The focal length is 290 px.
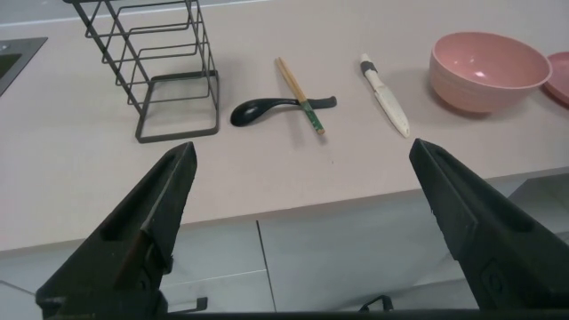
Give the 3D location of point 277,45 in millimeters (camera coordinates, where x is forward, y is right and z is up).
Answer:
(567, -8, 229)

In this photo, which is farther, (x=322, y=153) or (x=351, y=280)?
(x=351, y=280)

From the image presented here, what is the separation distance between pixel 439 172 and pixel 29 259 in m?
0.410

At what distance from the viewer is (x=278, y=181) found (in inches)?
13.87

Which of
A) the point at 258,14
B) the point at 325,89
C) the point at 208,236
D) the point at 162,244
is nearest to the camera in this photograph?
the point at 162,244

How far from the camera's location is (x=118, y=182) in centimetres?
35.5

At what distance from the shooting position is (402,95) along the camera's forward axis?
1.528 ft

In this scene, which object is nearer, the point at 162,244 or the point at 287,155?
the point at 162,244

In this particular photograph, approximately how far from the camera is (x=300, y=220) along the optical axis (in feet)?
1.211

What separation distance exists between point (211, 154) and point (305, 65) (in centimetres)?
25.5

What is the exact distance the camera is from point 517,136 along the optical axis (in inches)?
16.04

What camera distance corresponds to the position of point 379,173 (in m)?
0.360

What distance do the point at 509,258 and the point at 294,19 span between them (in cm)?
67.0

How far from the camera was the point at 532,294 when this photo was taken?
0.064 metres

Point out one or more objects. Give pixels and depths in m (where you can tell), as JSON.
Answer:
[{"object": "sink", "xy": [13, 58]}, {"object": "rack", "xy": [156, 53], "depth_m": 0.545}]

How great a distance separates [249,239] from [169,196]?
0.308 m

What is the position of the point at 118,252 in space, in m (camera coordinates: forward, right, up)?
(0.072, -0.041, -0.022)

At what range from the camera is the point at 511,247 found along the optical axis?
70 mm
